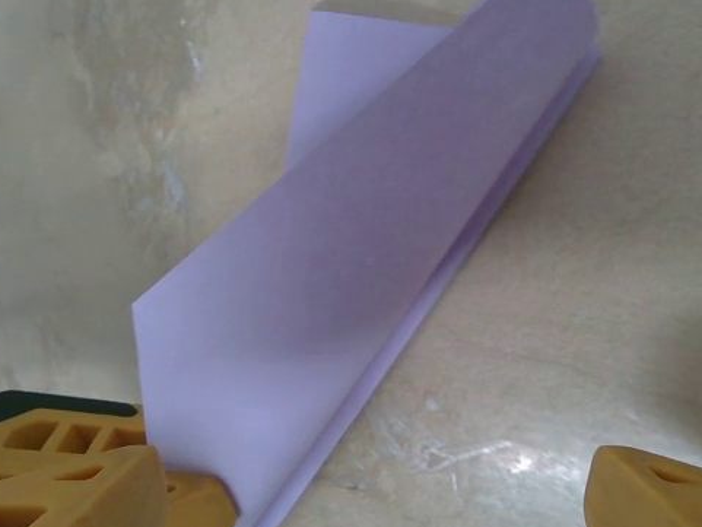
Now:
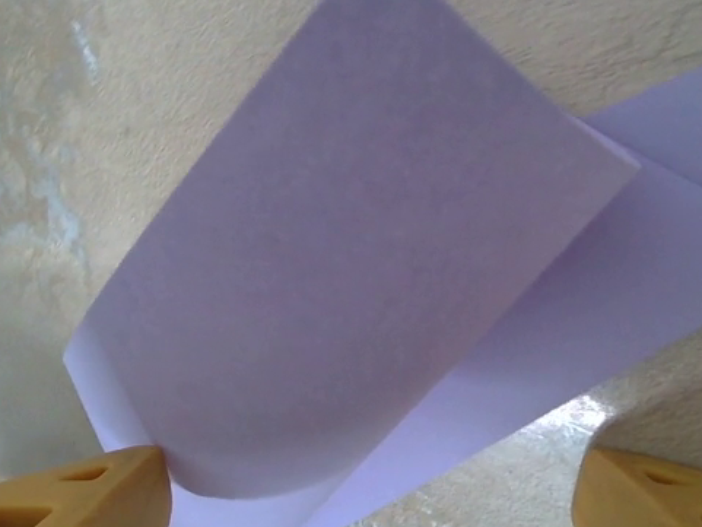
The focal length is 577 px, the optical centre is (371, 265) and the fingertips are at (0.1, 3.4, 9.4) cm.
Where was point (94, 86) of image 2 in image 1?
[198, 83]
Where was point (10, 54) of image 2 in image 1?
[148, 73]
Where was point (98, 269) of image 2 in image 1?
[194, 222]
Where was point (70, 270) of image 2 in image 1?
[176, 227]
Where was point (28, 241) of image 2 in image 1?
[150, 211]
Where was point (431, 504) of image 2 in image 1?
[419, 373]
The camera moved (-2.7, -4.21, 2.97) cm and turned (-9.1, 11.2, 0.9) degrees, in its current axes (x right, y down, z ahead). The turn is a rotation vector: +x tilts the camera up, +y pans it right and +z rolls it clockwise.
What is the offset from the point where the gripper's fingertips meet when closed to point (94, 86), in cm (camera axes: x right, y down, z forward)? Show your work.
Match in image 1: (198, 83)
Lens distortion: small
Without the rotation = (198, 83) rotated by (9.1, -11.2, -0.9) degrees = (43, -42)
Shift in y = -42 - 86 = -128 px
Pixels from centre = -42 - 265 = -307 px
Depth = (focal length * move down - pixels from centre * move ahead) / shift = (577 * (-4.21) - (-307) * 2.97) / (-128) = (-2429.17 - (-911.79)) / (-128) = -1517.38 / (-128) = 11.9 cm
Right of the camera = (x - centre x) * depth / focal length = (94 - 371) * 11.9 / 577 = -5.7 cm
Down from the camera = (y - centre y) * depth / focal length = (86 - 265) * 11.9 / 577 = -3.7 cm
From the fingertips = (right, down, depth) - fingertips = (-5.7, -3.7, 11.9) - (0.1, 3.4, 9.4) = (-5.8, -7.1, 2.5) cm
Between the fingers? no
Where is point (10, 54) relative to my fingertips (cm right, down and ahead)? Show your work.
Match in image 1: (148, 73)
Lens distortion: small
Without the rotation = (148, 73) rotated by (9.1, -11.2, -0.9) degrees = (-22, -59)
Shift in y = -59 - 54 = -113 px
Pixels from centre = -59 - 265 = -324 px
Depth = (focal length * move down - pixels from centre * move ahead) / shift = (577 * (-4.21) - (-324) * 2.97) / (-113) = (-2429.17 - (-962.28)) / (-113) = -1466.89 / (-113) = 13.0 cm
Right of the camera = (x - centre x) * depth / focal length = (10 - 371) * 13.0 / 577 = -8.1 cm
Down from the camera = (y - centre y) * depth / focal length = (54 - 265) * 13.0 / 577 = -4.8 cm
From the fingertips = (right, down, depth) - fingertips = (-8.1, -4.8, 13.0) - (0.1, 3.4, 9.4) = (-8.2, -8.2, 3.6) cm
Between the fingers? no
